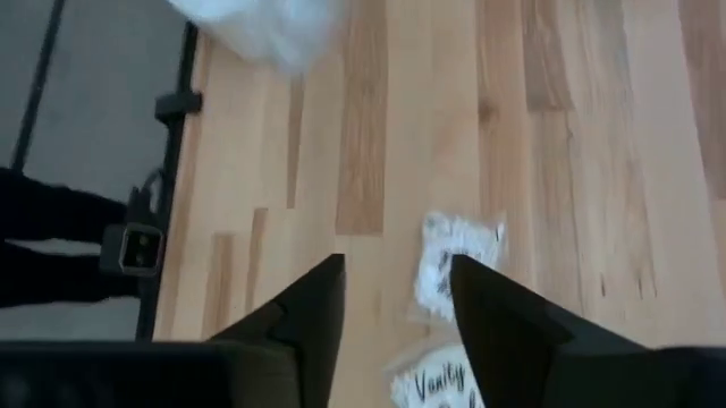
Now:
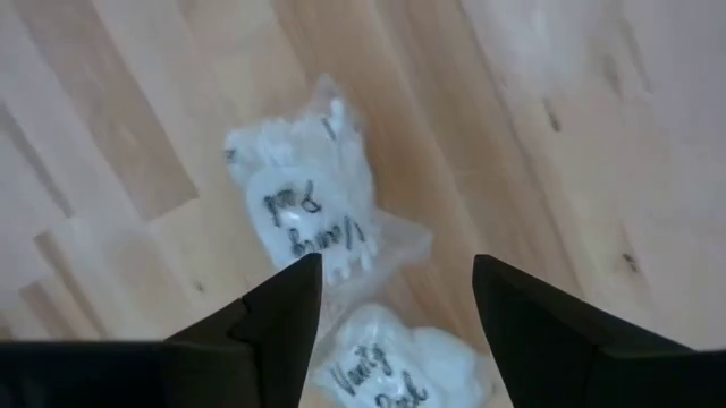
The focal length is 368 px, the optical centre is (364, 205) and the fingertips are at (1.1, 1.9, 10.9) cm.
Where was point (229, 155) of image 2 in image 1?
[430, 222]
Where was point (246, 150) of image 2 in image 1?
[445, 224]
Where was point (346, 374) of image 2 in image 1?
[426, 386]
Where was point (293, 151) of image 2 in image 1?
[475, 236]
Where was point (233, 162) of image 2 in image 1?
[432, 227]
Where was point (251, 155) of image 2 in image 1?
[448, 228]
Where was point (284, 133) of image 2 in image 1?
[471, 226]
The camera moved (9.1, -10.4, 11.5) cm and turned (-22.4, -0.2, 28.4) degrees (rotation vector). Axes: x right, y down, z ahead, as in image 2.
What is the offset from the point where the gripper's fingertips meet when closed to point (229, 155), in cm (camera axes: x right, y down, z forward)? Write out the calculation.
Same point in image 1: (430, 222)
Lens distortion: small
Corrected for the turn = (430, 222) rotated by (22.4, 0.2, -28.4) degrees = (399, 41)
Disparity in x = 399 - 229 = 170 px
Pixels from centre = 399 - 364 = 35 px
Depth = (focal length * move right - pixels from centre * move ahead) / disparity = (368 * 9.1 - 35 * 11.5) / 170 = (3348.8 - 402.5) / 170 = 2946.3 / 170 = 17.3 cm
Right of the camera = (x - centre x) * depth / focal length = (229 - 364) * 17.3 / 368 = -6.3 cm
Down from the camera = (y - centre y) * depth / focal length = (155 - 205) * 17.3 / 368 = -2.4 cm
From the fingertips = (right, down, depth) - fingertips = (-6.3, -2.4, 17.3) - (1.1, 1.9, 10.9) = (-7.4, -4.3, 6.4) cm
Between the fingers? no
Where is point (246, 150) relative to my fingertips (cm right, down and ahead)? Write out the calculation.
Same point in image 1: (445, 224)
Lens distortion: small
Corrected for the turn = (445, 224) rotated by (22.4, 0.2, -28.4) degrees = (415, 35)
Disparity in x = 415 - 246 = 169 px
Pixels from centre = 415 - 364 = 51 px
Depth = (focal length * move right - pixels from centre * move ahead) / disparity = (368 * 9.1 - 51 * 11.5) / 169 = (3348.8 - 586.5) / 169 = 2762.3 / 169 = 16.3 cm
Right of the camera = (x - centre x) * depth / focal length = (246 - 364) * 16.3 / 368 = -5.2 cm
Down from the camera = (y - centre y) * depth / focal length = (150 - 205) * 16.3 / 368 = -2.4 cm
From the fingertips = (right, down, depth) - fingertips = (-5.2, -2.4, 16.3) - (1.1, 1.9, 10.9) = (-6.3, -4.3, 5.4) cm
Between the fingers? no
